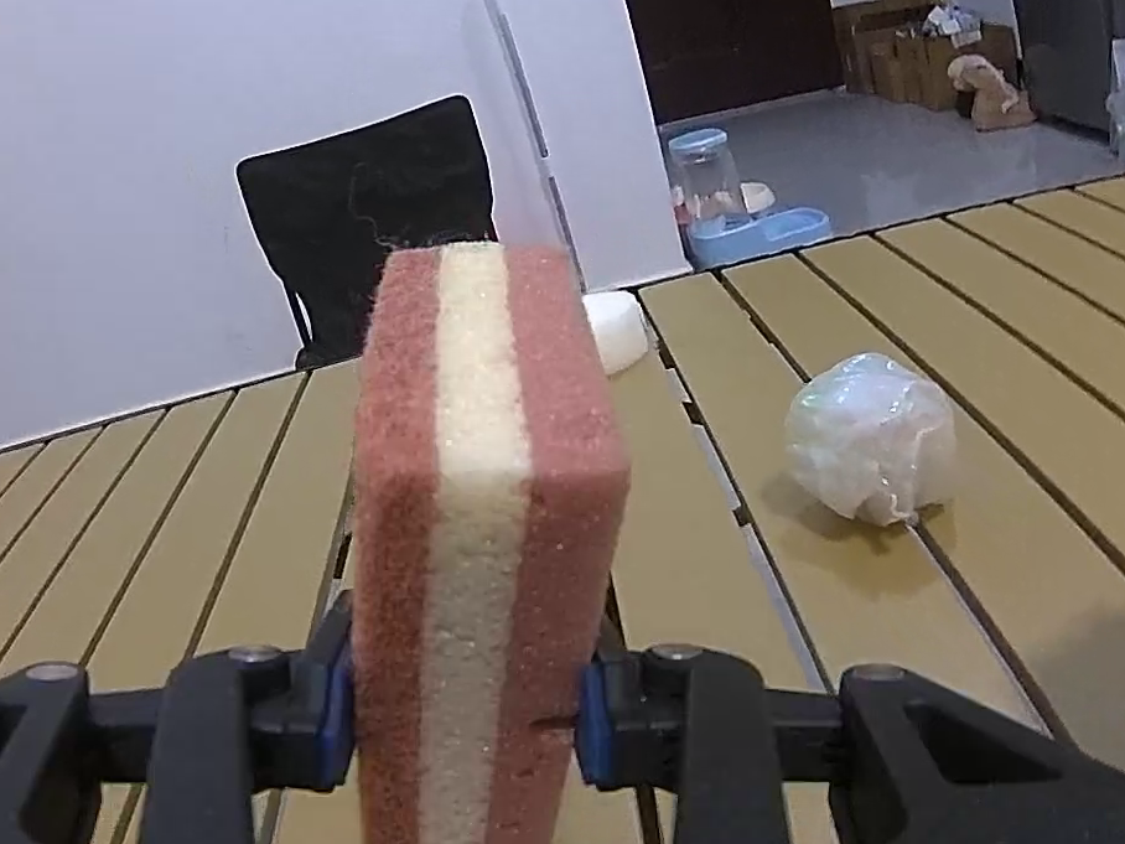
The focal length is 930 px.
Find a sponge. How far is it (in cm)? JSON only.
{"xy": [488, 445], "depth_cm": 9.9}
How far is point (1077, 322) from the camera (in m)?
0.411
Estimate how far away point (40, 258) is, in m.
1.895
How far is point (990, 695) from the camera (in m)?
0.232
